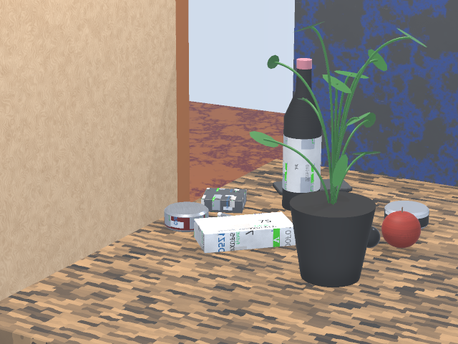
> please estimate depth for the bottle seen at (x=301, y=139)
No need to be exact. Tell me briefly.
Looks like 2.0 m.
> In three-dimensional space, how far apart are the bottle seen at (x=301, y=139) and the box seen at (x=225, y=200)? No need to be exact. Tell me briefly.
Roughly 0.2 m.
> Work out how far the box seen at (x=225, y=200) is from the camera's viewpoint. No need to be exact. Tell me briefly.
That's 2.0 m.
